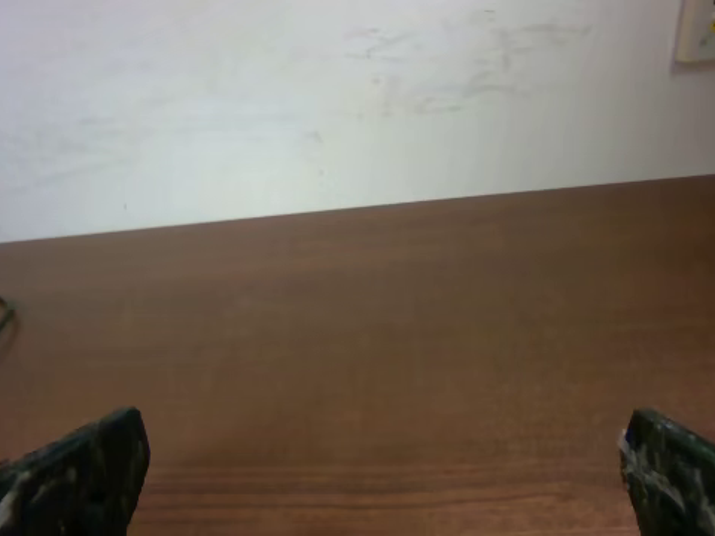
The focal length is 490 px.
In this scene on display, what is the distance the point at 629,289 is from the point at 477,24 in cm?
32.5

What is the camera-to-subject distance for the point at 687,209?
0.511 m

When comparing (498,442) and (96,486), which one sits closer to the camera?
(96,486)

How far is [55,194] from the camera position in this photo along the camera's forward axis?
2.122ft

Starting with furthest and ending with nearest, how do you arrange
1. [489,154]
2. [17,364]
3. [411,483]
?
[489,154]
[17,364]
[411,483]

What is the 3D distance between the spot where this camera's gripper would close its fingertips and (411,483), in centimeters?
20.4

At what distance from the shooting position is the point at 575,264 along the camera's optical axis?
448 millimetres

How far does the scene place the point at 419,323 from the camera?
404 millimetres

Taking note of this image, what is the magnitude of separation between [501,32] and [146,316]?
1.560ft

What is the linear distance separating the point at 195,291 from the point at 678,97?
0.587 m

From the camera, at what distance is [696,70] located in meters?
0.528

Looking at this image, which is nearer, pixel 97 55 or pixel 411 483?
pixel 411 483

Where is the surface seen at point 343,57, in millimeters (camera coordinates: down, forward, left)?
(-238, 545, 15)

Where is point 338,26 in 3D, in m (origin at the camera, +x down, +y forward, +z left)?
(-0.266, 0.529, 0.020)

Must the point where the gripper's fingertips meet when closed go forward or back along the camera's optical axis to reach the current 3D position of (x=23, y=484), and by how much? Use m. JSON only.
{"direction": "back", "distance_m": 0.028}

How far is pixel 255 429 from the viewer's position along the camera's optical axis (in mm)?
331

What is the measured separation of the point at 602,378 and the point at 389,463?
158 mm

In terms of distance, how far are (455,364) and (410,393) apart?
4.3cm

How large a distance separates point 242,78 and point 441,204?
0.281 m

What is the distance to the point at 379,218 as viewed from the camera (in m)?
0.597

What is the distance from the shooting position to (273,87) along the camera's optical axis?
22.25 inches

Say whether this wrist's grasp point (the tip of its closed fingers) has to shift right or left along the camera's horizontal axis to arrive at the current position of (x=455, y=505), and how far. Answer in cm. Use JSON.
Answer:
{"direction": "right", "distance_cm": 4.8}

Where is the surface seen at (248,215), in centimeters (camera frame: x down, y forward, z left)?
(-7.0, 64.6, 14.3)

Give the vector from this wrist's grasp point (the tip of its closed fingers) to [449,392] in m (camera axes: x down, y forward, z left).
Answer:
(0.052, 0.237, -0.059)

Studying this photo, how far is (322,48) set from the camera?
1.776 ft

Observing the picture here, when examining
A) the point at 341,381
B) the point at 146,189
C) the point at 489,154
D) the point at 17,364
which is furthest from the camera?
the point at 146,189

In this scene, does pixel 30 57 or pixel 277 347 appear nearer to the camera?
pixel 277 347
